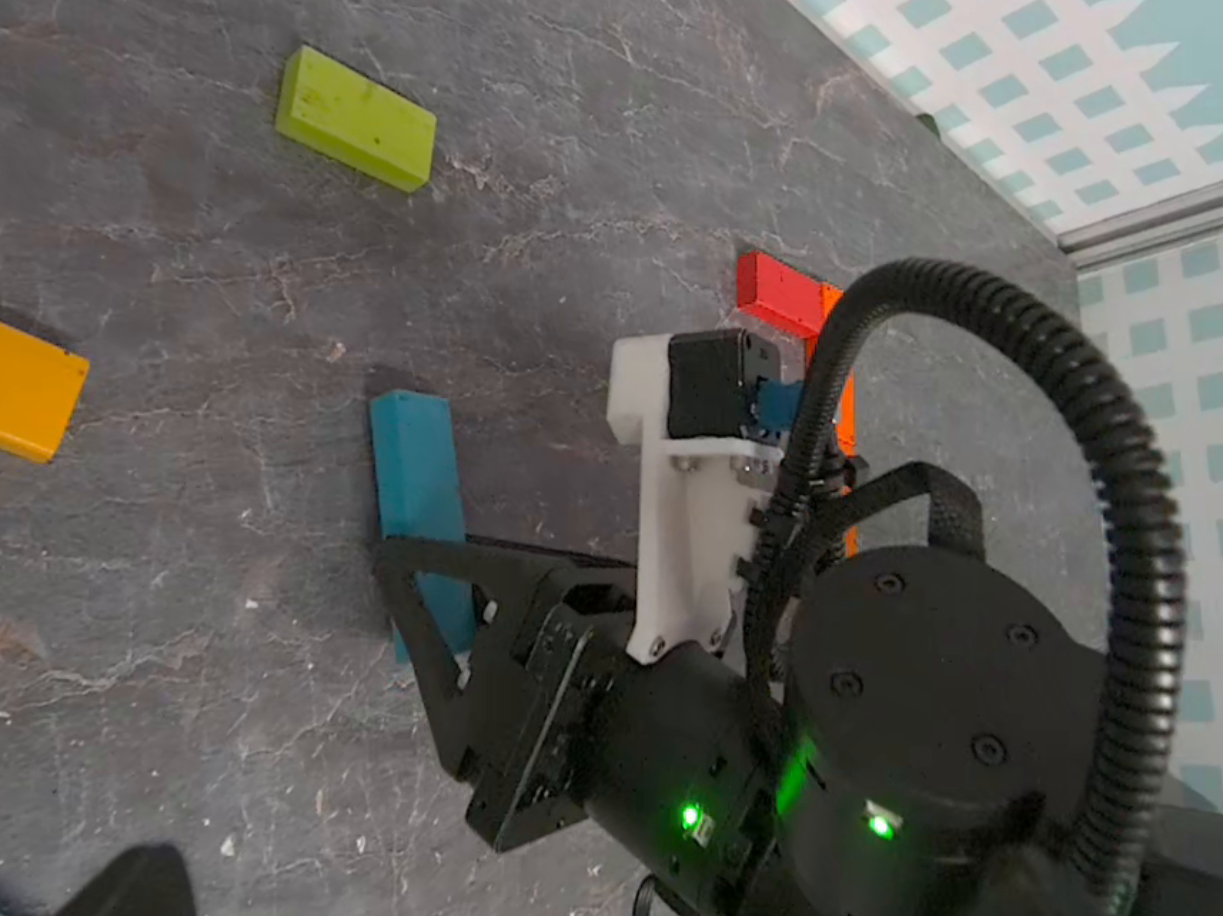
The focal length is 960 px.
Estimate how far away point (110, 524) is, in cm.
29.5
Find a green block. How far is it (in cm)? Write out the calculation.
Position in the image: (361, 124)
Edge pixels: (283, 84), (431, 158)
Apparent size = √((431 - 283)² + (158 - 84)²) = 165 px
Physical size ≈ 6.2 cm
Depth = focal length · physical size / apparent size = 960 · 6.2 / 165 = 36.1 cm
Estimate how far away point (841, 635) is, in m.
0.194
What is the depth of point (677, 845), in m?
0.252
